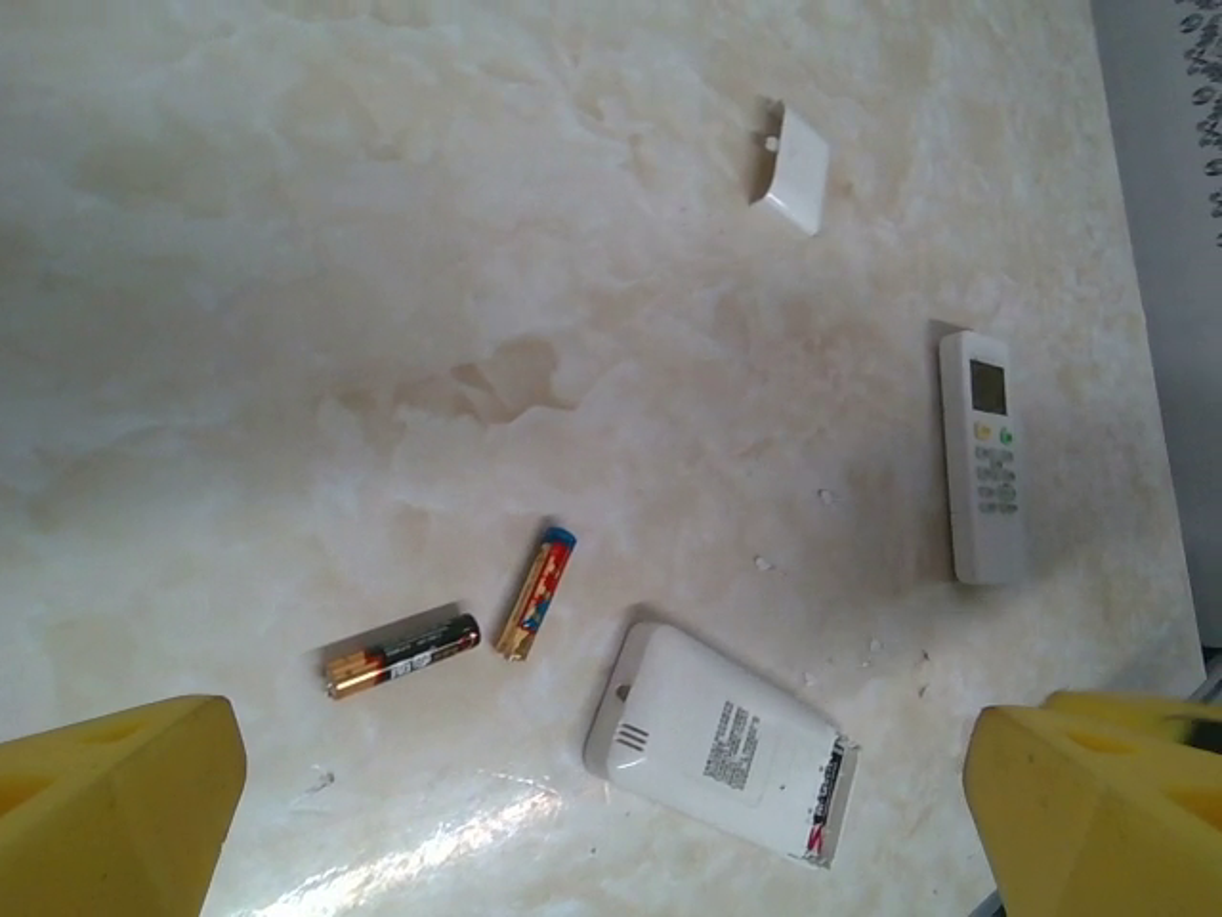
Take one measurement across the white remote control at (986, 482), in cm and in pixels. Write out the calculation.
Actual size ≈ 13.1 cm
Edge pixels: (975, 332), (994, 584)
Apparent size = √((994 − 975)² + (584 − 332)²) = 253 px
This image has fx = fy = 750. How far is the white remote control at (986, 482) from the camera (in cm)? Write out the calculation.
Depth = focal length × actual size / apparent size = 750 × 13.1 / 253 = 38.8 cm
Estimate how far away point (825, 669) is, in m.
0.318
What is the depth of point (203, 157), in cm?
19.3
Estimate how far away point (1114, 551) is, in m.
0.507
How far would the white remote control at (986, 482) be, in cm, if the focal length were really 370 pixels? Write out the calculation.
Depth = focal length × actual size / apparent size = 370 × 13.1 / 253 = 19.2 cm
